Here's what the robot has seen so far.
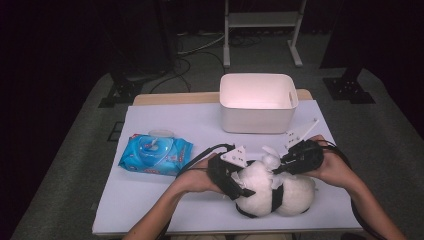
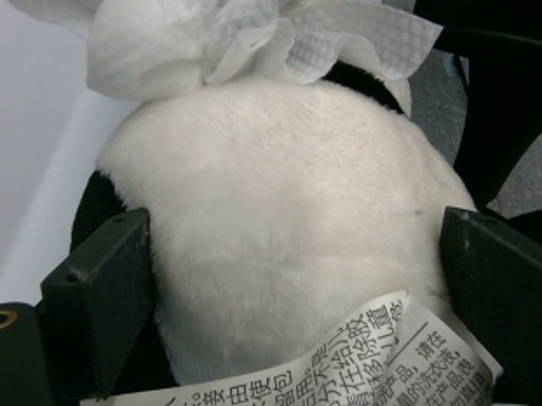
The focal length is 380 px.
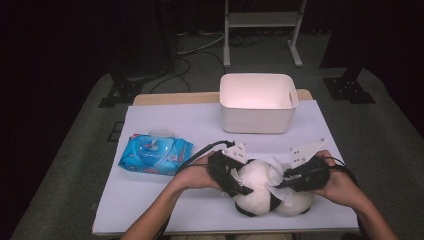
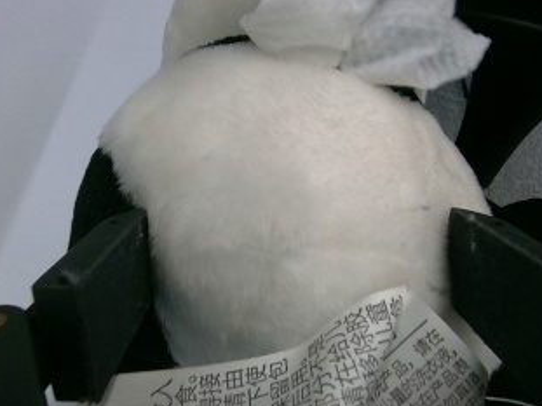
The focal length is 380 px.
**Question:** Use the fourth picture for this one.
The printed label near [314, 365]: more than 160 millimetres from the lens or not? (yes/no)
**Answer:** No.

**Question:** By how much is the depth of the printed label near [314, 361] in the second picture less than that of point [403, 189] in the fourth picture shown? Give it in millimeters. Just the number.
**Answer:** 20

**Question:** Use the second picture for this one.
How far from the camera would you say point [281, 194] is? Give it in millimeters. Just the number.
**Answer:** 94

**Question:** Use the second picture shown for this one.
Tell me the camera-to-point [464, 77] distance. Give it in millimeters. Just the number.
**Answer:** 1315

